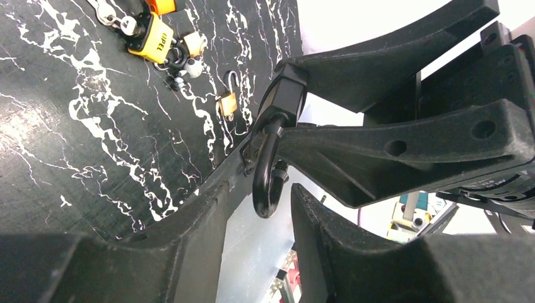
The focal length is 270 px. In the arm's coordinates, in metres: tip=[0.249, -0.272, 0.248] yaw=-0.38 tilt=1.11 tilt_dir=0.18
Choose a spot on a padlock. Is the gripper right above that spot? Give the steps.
Padlock: at (149, 43)
Where the gripper would land: (51, 126)
Gap right in the image ≈ 0.103 m
Gap up in the image ≈ 0.074 m
Image right, in the arm's axes = (cos(yaw), sin(yaw)) = (cos(-0.38), sin(-0.38)) = (0.929, -0.371)
Image up, in the arm's axes = (-sin(yaw), cos(yaw)) = (0.371, 0.929)
Move = gap right × image right + gap up × image up = 0.103 × (0.929, -0.371) + 0.074 × (0.371, 0.929) = (0.123, 0.031) m
New position = tip + move = (0.249, -0.272) + (0.123, 0.031) = (0.372, -0.241) m
Distance to move = √(0.123² + 0.031²) = 0.127 m
Lined up (within 0.02 m)? 0.127 ≥ 0.02, so no
